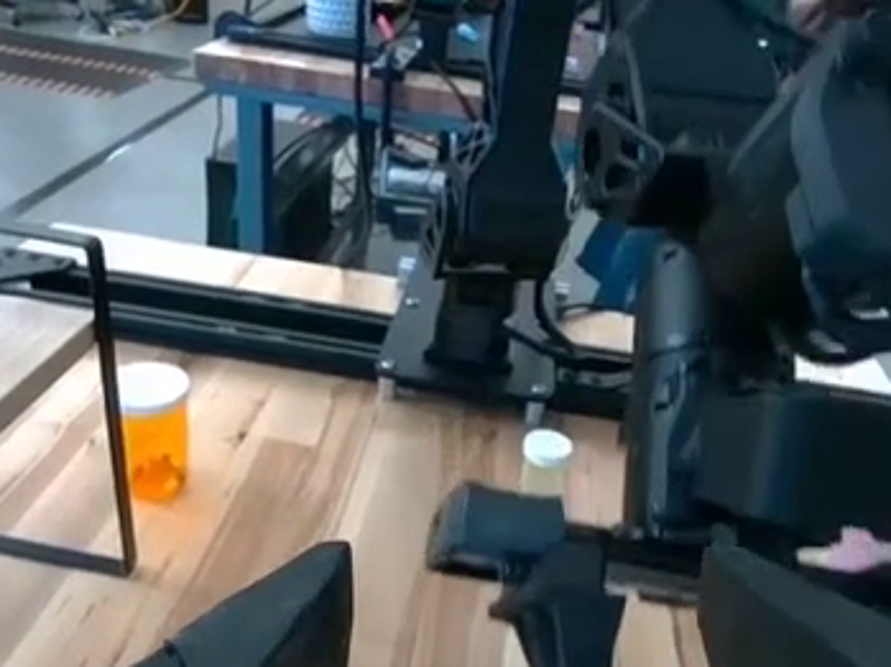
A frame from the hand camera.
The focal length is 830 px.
the yellowish medicine bottle near 151,382 camera distance (m): 0.447
the yellowish medicine bottle near 151,382 sideways distance from gripper (m; count left as positive): +0.183
